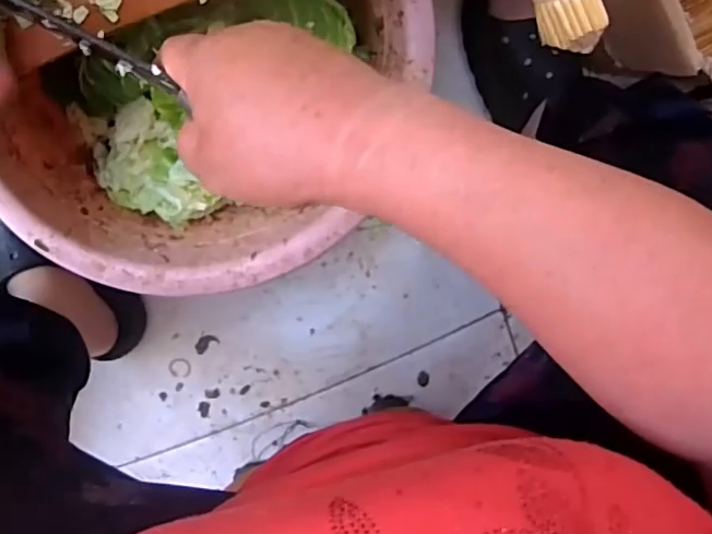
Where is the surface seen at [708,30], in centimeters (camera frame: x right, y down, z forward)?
(33.5, -20.3, 53.5)

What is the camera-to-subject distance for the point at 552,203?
224 millimetres

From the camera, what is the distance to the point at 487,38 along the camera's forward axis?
0.63 m

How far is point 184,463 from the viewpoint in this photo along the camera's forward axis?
76.1 cm

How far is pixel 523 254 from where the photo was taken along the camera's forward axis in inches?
9.00

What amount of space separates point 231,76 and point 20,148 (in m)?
0.35

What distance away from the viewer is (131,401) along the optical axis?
0.72 m

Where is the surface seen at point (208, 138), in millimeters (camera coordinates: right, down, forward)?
(-59, -51, 263)

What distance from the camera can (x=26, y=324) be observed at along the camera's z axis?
470mm

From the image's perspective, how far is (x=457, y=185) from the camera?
23.1 cm

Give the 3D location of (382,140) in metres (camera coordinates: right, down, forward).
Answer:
(0.010, -0.045, 0.237)

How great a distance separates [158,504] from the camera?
39.0 cm

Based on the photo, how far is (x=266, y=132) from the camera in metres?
0.25
